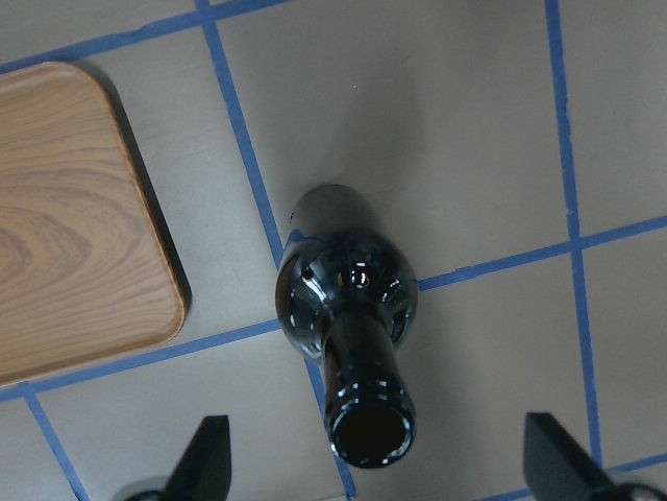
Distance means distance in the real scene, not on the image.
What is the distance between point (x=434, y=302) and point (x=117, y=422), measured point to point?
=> Straight line: 29.7 cm.
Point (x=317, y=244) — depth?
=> It's about 23.4 cm away.
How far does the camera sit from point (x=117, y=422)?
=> About 42.5 cm from the camera.
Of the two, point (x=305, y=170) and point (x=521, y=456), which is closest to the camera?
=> Point (x=305, y=170) is closer.
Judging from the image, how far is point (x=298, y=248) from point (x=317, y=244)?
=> Estimated: 1.4 cm.
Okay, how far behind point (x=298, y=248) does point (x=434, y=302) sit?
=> It's 16.6 cm deeper.
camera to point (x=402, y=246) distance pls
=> Roughly 39.2 cm from the viewpoint.
